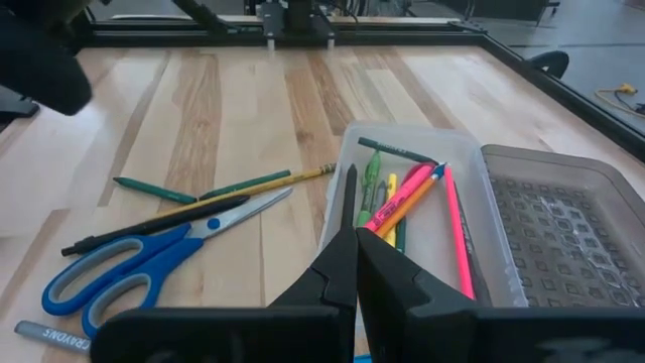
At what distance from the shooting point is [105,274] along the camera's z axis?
226mm

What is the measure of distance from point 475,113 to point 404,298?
17.81 inches

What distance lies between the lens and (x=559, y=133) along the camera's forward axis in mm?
428

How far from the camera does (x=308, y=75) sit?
1.670ft

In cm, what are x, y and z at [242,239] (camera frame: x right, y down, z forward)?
(-6.7, 4.6, 26.9)

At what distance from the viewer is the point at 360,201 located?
30.2cm

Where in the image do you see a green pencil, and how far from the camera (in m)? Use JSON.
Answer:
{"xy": [151, 190], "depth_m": 0.299}

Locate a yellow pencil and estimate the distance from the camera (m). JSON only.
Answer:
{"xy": [273, 184], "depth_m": 0.315}

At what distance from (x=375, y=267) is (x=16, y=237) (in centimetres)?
31.4

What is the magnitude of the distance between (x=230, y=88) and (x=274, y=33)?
0.167 metres

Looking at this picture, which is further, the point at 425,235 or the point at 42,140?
the point at 42,140

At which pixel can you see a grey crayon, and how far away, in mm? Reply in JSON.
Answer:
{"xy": [50, 333], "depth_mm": 201}

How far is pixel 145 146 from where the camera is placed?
35.2cm

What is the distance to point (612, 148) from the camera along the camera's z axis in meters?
0.408

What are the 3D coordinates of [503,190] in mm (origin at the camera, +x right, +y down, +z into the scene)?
(181, 7, 326)

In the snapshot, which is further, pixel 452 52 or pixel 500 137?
pixel 452 52

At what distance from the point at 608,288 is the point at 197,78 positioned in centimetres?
52.0

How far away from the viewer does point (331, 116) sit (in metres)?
0.421

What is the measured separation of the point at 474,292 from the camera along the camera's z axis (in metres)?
0.231

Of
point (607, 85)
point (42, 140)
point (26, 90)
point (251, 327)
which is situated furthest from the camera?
point (607, 85)

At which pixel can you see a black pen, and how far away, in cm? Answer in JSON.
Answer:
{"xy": [151, 224], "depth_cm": 26.6}
